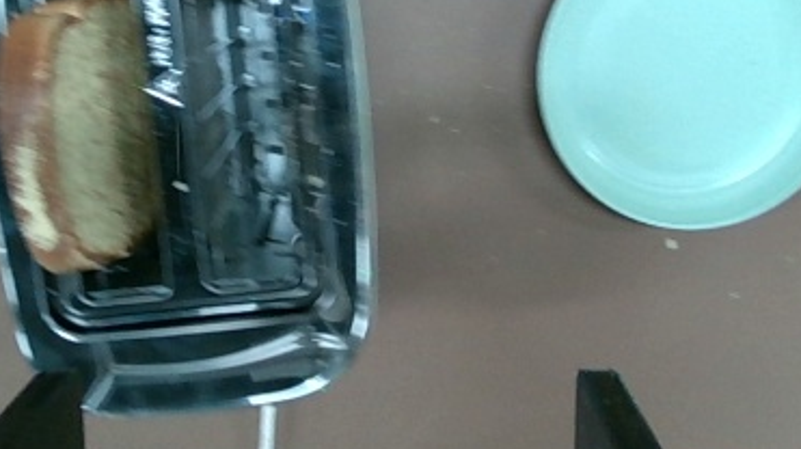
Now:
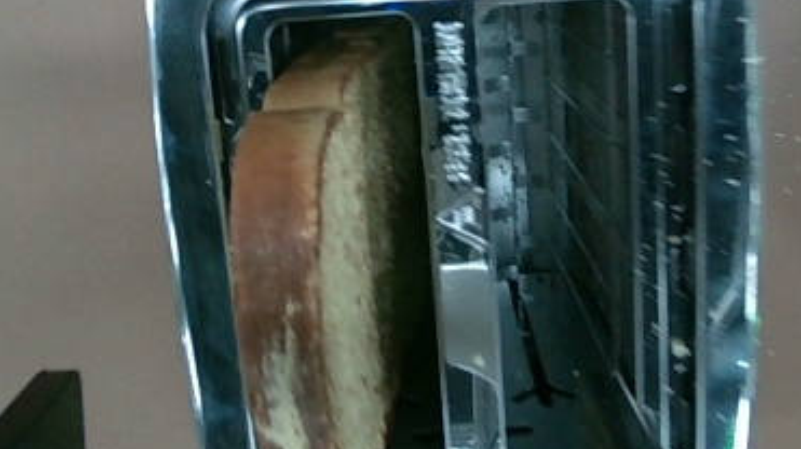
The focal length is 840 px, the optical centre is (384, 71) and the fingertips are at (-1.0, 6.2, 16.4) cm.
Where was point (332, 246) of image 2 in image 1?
[65, 92]
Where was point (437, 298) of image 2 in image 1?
[155, 148]
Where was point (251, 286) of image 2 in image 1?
[4, 106]
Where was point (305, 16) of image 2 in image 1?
out of view
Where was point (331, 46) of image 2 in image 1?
out of view
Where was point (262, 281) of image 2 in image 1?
[9, 102]
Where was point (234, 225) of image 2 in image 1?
out of view
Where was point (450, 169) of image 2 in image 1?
[153, 57]
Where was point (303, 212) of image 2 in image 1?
[36, 62]
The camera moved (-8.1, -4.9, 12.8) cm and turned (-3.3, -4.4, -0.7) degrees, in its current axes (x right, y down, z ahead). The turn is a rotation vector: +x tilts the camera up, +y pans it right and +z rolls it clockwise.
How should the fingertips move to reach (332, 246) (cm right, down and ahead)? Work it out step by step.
Same point in image 1: (65, 92)
Lens distortion: small
With the camera's turn undone = (65, 92) rotated by (3.3, 4.4, 0.7) degrees = (137, 40)
Parallax in y = 40 − 246 = -206 px
Pixels from centre = 40 − 71 = -31 px
Depth = (focal length × move down − pixels from centre × move ahead) ÷ parallax = (840 × (-4.9) − (-31) × 12.8) ÷ (-206) = (-4116 − (-396.8)) ÷ (-206) = -3719.2 ÷ (-206) = 18.1 cm
Right of the camera = (x − centre x) × depth ÷ focal length = (332 − 384) × 18.1 ÷ 840 = -1.1 cm
Down from the camera = (y − centre y) × depth ÷ focal length = (246 − 71) × 18.1 ÷ 840 = 3.8 cm
From the fingertips = (right, down, depth) − fingertips = (-1.1, 3.8, 18.1) − (-1.0, 6.2, 16.4) = (-0.1, -2.4, 1.7) cm
Between the fingers? no
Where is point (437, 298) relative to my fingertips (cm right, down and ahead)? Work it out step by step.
Same point in image 1: (155, 148)
Lens distortion: small
With the camera's turn undone = (155, 148) rotated by (3.3, 4.4, 0.7) degrees = (223, 96)
Parallax in x = 223 − 437 = -214 px
Pixels from centre = 223 − 384 = -161 px
Depth = (focal length × move right − pixels from centre × move ahead) ÷ parallax = (840 × (-8.1) − (-161) × 12.8) ÷ (-214) = (-6804 − (-2060.8)) ÷ (-214) = -4743.2 ÷ (-214) = 22.2 cm
Right of the camera = (x − centre x) × depth ÷ focal length = (437 − 384) × 22.2 ÷ 840 = 1.4 cm
Down from the camera = (y − centre y) × depth ÷ focal length = (298 − 71) × 22.2 ÷ 840 = 6.0 cm
From the fingertips = (right, down, depth) − fingertips = (1.4, 6.0, 22.2) − (-1.0, 6.2, 16.4) = (2.4, -0.2, 5.8) cm
Between the fingers? no
